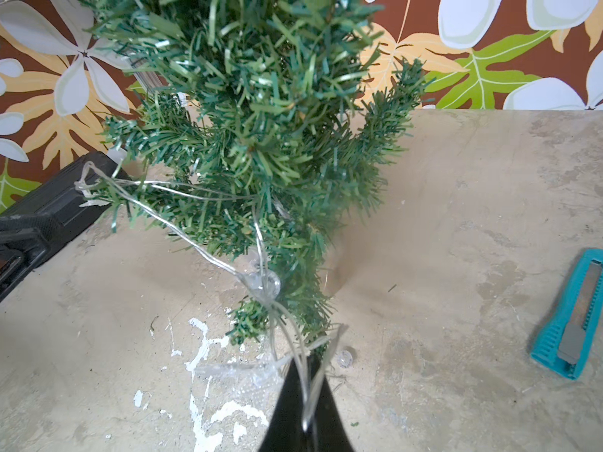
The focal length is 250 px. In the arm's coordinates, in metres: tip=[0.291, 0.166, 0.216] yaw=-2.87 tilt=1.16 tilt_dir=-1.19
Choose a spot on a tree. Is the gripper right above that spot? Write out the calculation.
Tree: at (264, 61)
Going straight down, the gripper lands at: (354, 419)
Offset right in the image ~ -0.002 m
Offset up in the image ~ 0.091 m
Image right, in the arm's axes = (cos(yaw), sin(yaw)) = (cos(-2.87), sin(-2.87)) = (-0.963, -0.268)
Image up, in the arm's axes = (-sin(yaw), cos(yaw)) = (0.268, -0.963)
Move = offset right * image right + offset up * image up = -0.002 * (-0.963, -0.268) + 0.091 * (0.268, -0.963) = (0.026, -0.087) m
Goal = tip + move = (0.291, 0.166) + (0.026, -0.087) = (0.317, 0.079) m
Distance to move = sqrt(0.026**2 + (-0.087)**2) = 0.091 m
Lined up (within 0.02 m)? 0.091 >= 0.02, so no
